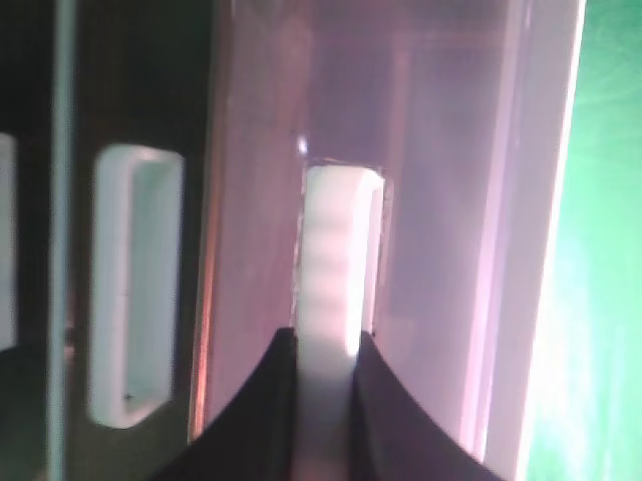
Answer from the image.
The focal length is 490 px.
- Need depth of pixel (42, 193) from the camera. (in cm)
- 22.2 centimetres
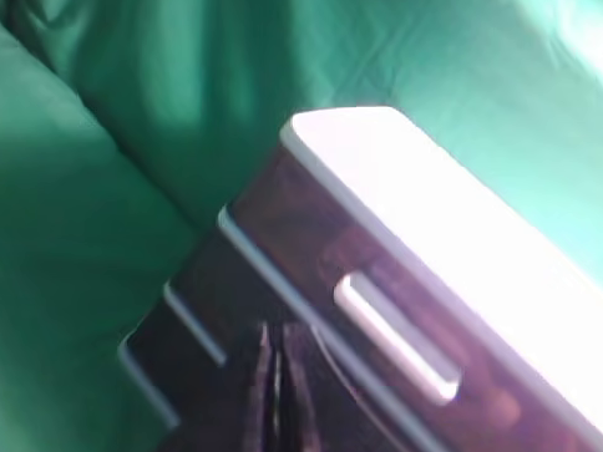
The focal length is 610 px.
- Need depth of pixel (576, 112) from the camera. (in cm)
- 53.1 centimetres
